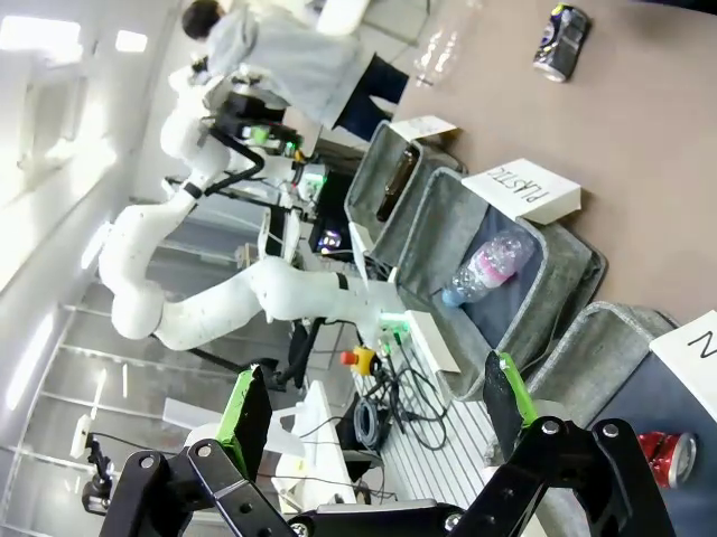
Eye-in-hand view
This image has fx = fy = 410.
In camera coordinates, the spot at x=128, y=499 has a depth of 7.9 cm.
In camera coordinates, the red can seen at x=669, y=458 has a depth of 24.6 cm.
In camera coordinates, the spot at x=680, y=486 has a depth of 23.8 cm.
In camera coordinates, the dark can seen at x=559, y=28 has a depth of 43.9 cm.
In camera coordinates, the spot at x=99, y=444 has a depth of 53.5 cm.
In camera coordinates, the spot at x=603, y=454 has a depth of 8.3 cm.
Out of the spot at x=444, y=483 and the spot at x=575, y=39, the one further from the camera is the spot at x=444, y=483.
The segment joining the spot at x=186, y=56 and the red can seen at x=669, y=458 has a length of 559.4 cm.
